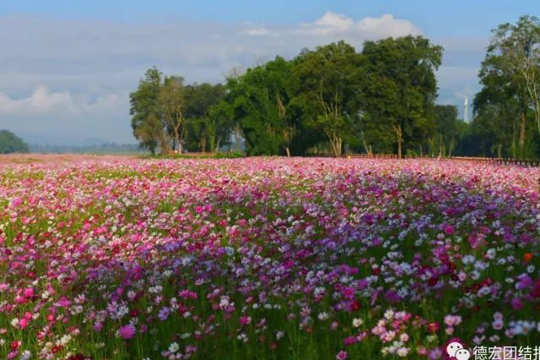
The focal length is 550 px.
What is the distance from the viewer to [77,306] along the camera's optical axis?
22.1ft

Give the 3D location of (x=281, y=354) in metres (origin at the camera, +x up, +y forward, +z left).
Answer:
(-1.68, 5.29, -0.11)

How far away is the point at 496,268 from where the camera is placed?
568cm

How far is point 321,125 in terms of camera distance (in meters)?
72.0

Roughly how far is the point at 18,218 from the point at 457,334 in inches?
471

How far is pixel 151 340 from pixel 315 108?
66291 millimetres

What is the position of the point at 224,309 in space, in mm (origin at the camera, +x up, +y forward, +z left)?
(-1415, 5994, 493)

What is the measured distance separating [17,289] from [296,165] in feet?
42.7

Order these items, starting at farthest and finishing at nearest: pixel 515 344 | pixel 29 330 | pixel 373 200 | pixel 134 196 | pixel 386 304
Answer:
pixel 134 196 → pixel 373 200 → pixel 29 330 → pixel 386 304 → pixel 515 344

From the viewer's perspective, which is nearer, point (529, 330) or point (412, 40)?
point (529, 330)

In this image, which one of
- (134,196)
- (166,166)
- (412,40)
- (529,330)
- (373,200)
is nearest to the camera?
(529,330)

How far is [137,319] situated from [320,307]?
2.08m

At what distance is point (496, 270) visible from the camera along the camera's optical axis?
18.4 feet

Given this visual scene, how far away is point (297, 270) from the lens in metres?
6.88

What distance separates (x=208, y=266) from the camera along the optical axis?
7458 millimetres

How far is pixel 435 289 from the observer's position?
5.17m

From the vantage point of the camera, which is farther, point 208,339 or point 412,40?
point 412,40

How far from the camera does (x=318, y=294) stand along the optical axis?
5.59 m

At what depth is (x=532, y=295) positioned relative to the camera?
4504 millimetres

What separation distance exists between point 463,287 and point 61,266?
249 inches

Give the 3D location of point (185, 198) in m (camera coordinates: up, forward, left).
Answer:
(-0.46, 13.80, 2.14)

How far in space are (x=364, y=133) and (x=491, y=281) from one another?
228 feet

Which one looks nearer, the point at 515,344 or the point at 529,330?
the point at 529,330
